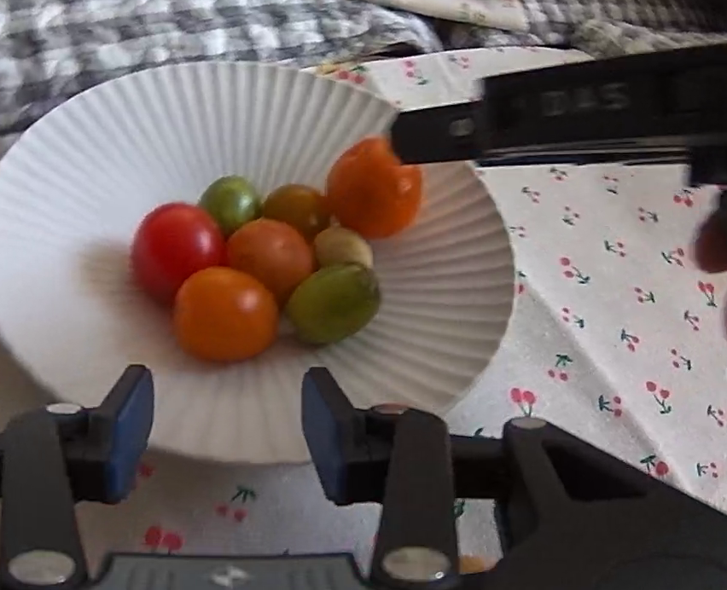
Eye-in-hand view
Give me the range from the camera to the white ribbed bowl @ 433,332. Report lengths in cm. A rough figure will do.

Roughly 24 centimetres

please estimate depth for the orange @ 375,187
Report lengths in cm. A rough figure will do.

Roughly 26 centimetres

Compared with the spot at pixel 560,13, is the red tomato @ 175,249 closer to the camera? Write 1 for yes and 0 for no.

1

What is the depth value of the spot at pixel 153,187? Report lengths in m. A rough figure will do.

Roughly 0.27 metres

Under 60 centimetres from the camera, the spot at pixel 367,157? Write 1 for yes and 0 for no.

1

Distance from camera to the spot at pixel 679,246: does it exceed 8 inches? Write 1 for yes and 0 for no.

1

